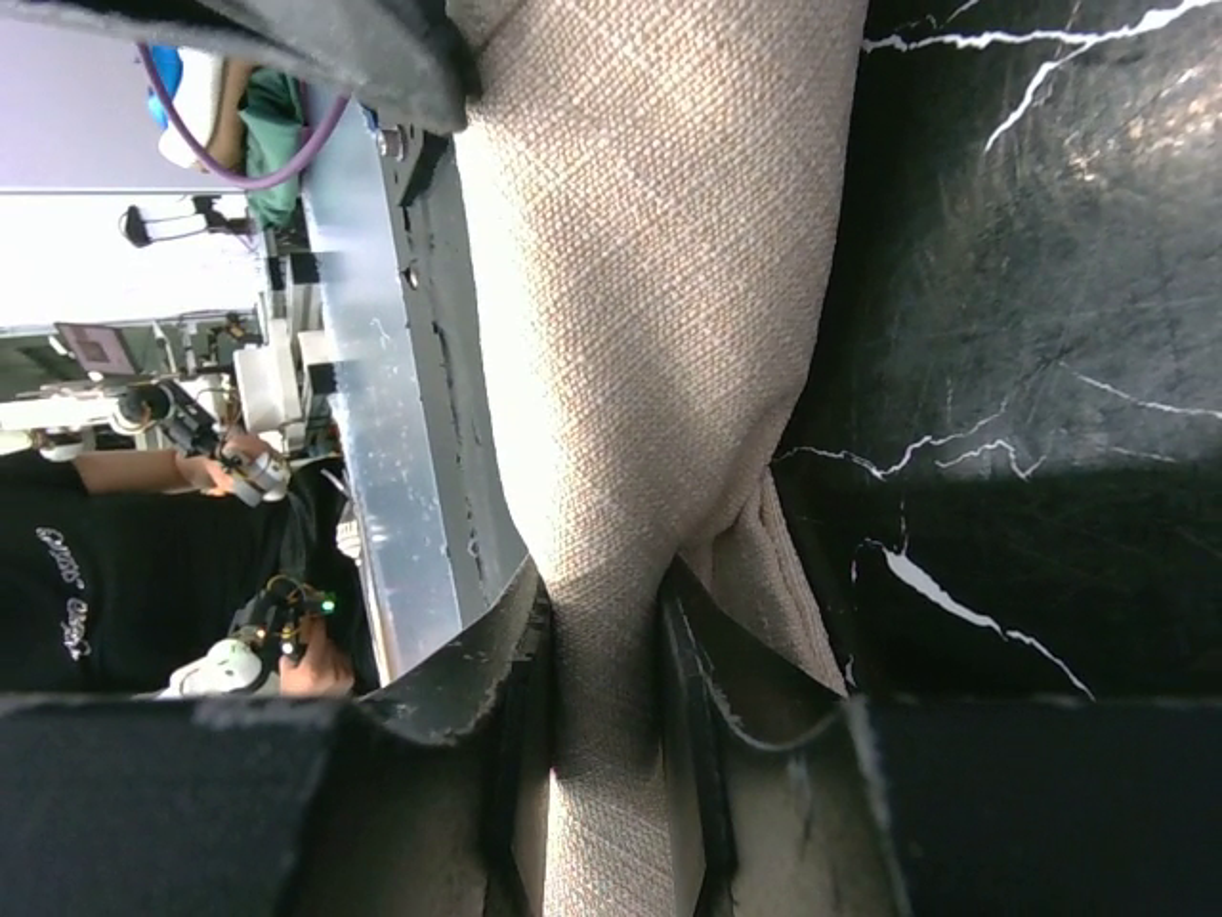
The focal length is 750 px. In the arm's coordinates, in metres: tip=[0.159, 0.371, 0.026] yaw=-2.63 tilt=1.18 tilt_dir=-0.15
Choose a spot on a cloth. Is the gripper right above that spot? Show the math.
Cloth: pixel (652, 151)
Where the gripper would land: (692, 546)
Error right in the picture ≈ 0.037 m (measured in the arm's xy plane; from this camera angle, the point appears left of the landing spot)
Error up in the picture ≈ 0.072 m
Picture right, in the arm's axes = (cos(yaw), sin(yaw)) = (cos(-2.63), sin(-2.63)) = (-0.872, -0.490)
Picture up, in the arm's axes = (-sin(yaw), cos(yaw)) = (0.490, -0.872)
Move = error right × picture right + error up × picture up = 0.037 × (-0.872, -0.490) + 0.072 × (0.490, -0.872) = (0.003, -0.081) m
Goal = tip + move = (0.159, 0.371) + (0.003, -0.081) = (0.162, 0.290) m
Distance to move = √(0.003² + (-0.081)²) = 0.081 m
Lined up (within 0.02 m)? 0.081 ≥ 0.02, so no
